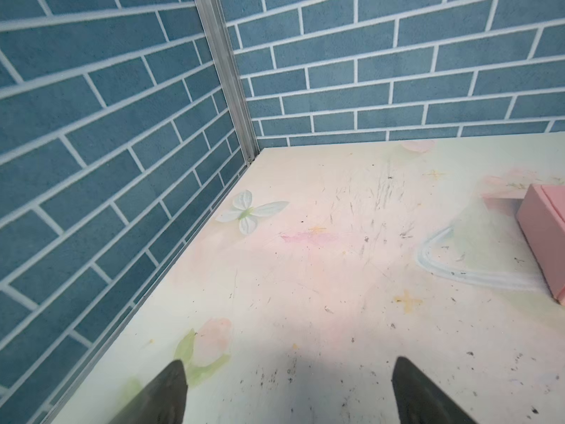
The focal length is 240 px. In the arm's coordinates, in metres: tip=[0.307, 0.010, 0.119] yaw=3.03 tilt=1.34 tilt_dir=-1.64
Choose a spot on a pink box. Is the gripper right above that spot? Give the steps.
Pink box: pixel (563, 236)
Where the gripper would land: below the picture
Offset right in the picture: about 0.221 m
Offset up in the picture: about 0.106 m
Picture right, in the arm's axes = (cos(yaw), sin(yaw)) = (cos(3.03), sin(3.03)) = (-0.994, 0.111)
Picture up, in the arm's axes = (-sin(yaw), cos(yaw)) = (-0.111, -0.994)
Move = offset right * picture right + offset up * picture up = 0.221 * (-0.994, 0.111) + 0.106 * (-0.111, -0.994) = (-0.231, -0.081) m
New position = tip + move = (0.307, 0.010) + (-0.231, -0.081) = (0.076, -0.071) m
Length of the move = sqrt((-0.231)^2 + (-0.081)^2) = 0.245 m
Lined up (within 0.02 m)? 0.245 >= 0.02, so no
